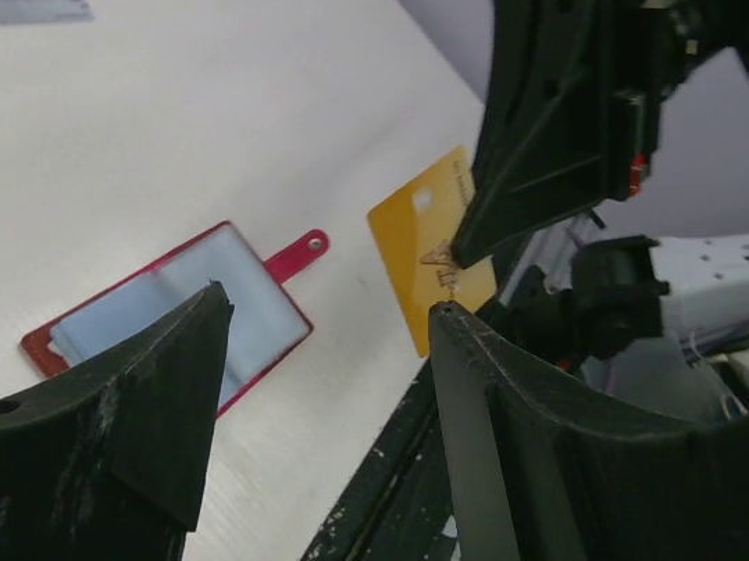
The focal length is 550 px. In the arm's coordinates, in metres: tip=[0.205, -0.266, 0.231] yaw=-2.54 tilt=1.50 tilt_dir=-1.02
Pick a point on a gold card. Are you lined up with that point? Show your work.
Gold card: pixel (413, 225)
Spot straight below the gripper: (122, 466)
Offset right in the picture ≈ 0.048 m
Offset up in the picture ≈ 0.061 m
Picture right, in the arm's axes = (cos(yaw), sin(yaw)) = (cos(-2.54), sin(-2.54)) = (-0.824, -0.566)
Picture up, in the arm's axes = (-sin(yaw), cos(yaw)) = (0.566, -0.824)
Move = offset right × picture right + offset up × picture up = 0.048 × (-0.824, -0.566) + 0.061 × (0.566, -0.824) = (-0.005, -0.077) m
Target = tip + move = (0.205, -0.266) + (-0.005, -0.077) = (0.200, -0.343) m
Distance to move = √((-0.005)² + (-0.077)²) = 0.077 m
Lined up (within 0.02 m)? 0.077 ≥ 0.02, so no
